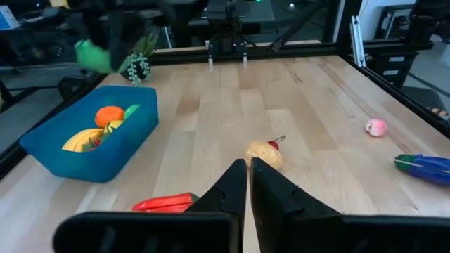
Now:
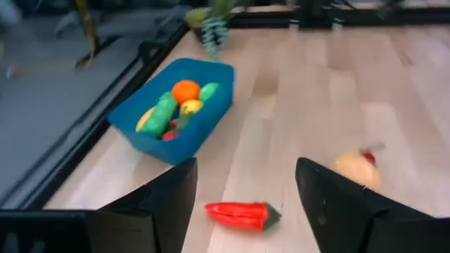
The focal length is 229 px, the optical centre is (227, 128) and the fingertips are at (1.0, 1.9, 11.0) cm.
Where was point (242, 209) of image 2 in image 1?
[169, 199]
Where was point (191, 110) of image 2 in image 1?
[114, 126]
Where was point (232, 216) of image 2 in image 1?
[160, 207]
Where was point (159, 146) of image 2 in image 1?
[79, 163]
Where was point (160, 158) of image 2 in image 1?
[84, 179]
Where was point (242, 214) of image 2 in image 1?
[169, 203]
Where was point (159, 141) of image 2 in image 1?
[80, 153]
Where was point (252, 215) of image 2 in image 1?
[178, 202]
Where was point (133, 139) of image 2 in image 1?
[49, 163]
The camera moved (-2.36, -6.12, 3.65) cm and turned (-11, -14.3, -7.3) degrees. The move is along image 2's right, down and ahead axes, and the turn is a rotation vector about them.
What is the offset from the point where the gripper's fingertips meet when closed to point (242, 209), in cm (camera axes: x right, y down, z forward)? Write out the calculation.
Match in image 1: (169, 199)
Lens distortion: small
Corrected for the turn = (169, 199) rotated by (11, 14.3, 7.3) degrees = (223, 148)
Disparity in y = 148 − 209 = -61 px
Pixels from centre = 148 − 128 = 20 px
Depth = (focal length × move down − pixels from centre × move ahead) / disparity = (229 × (-6.12) − 20 × 3.65) / (-61) = (-1401.48 − 73) / (-61) = -1474.48 / (-61) = 24.2 cm
Right of the camera = (x − centre x) × depth / focal length = (242 − 227) × 24.2 / 229 = 1.6 cm
Down from the camera = (y − centre y) × depth / focal length = (209 − 128) × 24.2 / 229 = 8.6 cm
From the fingertips = (right, down, depth) − fingertips = (1.6, 8.6, 24.2) − (1.0, 1.9, 11.0) = (0.6, 6.7, 13.2) cm
Would closing now pinch that exact spot? no
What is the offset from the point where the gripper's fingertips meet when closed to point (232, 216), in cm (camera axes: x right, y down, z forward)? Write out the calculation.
Match in image 1: (160, 207)
Lens distortion: small
Corrected for the turn = (160, 207) rotated by (11, 14.3, 7.3) degrees = (215, 153)
Disparity in y = 153 − 216 = -63 px
Pixels from centre = 153 − 128 = 25 px
Depth = (focal length × move down − pixels from centre × move ahead) / disparity = (229 × (-6.12) − 25 × 3.65) / (-63) = (-1401.48 − 91.25) / (-63) = -1492.73 / (-63) = 23.7 cm
Right of the camera = (x − centre x) × depth / focal length = (232 − 227) × 23.7 / 229 = 0.5 cm
Down from the camera = (y − centre y) × depth / focal length = (216 − 128) × 23.7 / 229 = 9.1 cm
From the fingertips = (right, down, depth) − fingertips = (0.5, 9.1, 23.7) − (1.0, 1.9, 11.0) = (-0.5, 7.2, 12.7) cm
Would closing now pinch that exact spot? no
